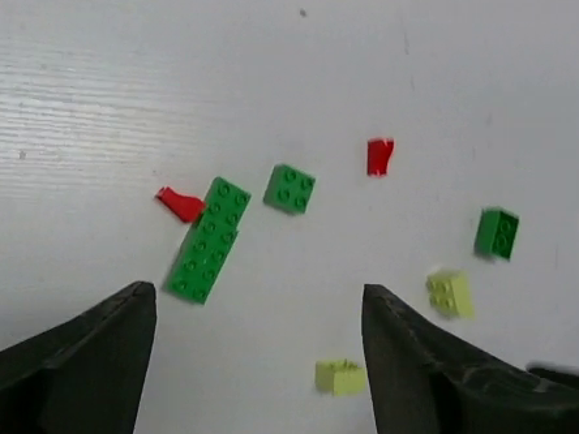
Query: Claim one: the small red lego at pixel (187, 206) sits left of the small green brick at pixel (288, 193). Claim two: the small red lego at pixel (187, 206) sits right of the small green brick at pixel (288, 193). Which claim is false, the first claim or the second claim?
Result: the second claim
Query: If every pixel's x is replaced by image width minus x, does the small green brick at pixel (288, 193) then sit to the right or left of the small red lego at pixel (187, 206)?
Result: left
